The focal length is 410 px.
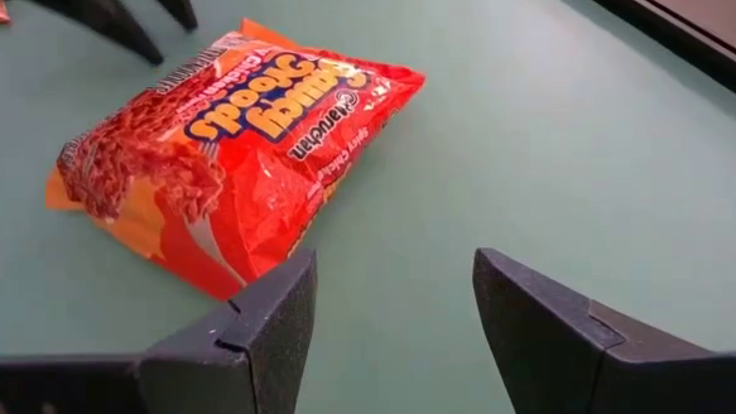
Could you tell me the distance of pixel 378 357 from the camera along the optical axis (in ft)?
0.549

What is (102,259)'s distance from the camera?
0.188m

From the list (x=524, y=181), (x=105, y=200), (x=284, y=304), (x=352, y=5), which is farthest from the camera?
(x=352, y=5)

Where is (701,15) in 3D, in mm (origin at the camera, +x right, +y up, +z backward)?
(235, 135, -286)

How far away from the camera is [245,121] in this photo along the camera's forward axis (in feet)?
0.586

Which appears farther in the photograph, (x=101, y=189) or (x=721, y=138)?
(x=721, y=138)

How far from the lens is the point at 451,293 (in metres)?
0.183

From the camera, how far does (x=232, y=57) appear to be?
0.691 feet

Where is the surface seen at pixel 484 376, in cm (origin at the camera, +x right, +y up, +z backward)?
(4.6, -6.8, -16.4)

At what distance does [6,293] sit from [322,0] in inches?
10.60

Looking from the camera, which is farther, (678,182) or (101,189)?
(678,182)

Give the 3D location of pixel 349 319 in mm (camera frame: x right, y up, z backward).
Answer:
(-8, -48, -176)

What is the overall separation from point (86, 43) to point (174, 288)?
20.7cm

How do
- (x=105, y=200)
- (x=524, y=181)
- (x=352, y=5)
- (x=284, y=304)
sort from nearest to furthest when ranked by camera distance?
(x=284, y=304)
(x=105, y=200)
(x=524, y=181)
(x=352, y=5)

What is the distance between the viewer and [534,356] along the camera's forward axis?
79 mm

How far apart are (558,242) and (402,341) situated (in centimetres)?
9.1

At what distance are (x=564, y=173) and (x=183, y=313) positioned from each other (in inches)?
7.97

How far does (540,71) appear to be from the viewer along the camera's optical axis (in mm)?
271

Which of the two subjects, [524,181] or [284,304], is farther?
[524,181]

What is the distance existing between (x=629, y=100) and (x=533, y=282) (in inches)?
9.09

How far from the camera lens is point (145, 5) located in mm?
304

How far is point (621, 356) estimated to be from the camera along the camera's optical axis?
0.058m

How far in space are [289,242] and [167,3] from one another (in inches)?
8.39
